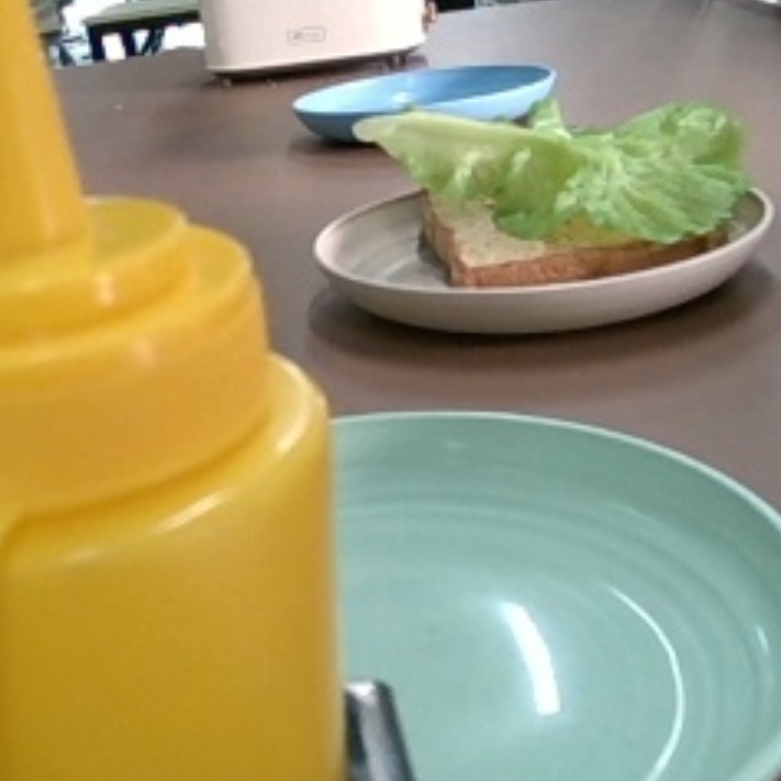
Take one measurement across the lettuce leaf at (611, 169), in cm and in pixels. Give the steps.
True size ~ 14.5 cm
Edge pixels: (406, 169), (739, 169)
Size in pixels = 739 - 406 = 333 px
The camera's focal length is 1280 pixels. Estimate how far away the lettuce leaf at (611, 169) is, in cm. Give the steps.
Depth = focal length * true size / size in pixels = 1280 * 14.5 / 333 = 55.7 cm
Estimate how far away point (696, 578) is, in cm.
29.8
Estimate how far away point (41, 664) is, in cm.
9.3
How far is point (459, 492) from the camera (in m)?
0.35
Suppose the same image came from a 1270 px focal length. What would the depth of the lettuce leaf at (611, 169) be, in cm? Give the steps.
Depth = focal length * true size / size in pixels = 1270 * 14.5 / 333 = 55.3 cm
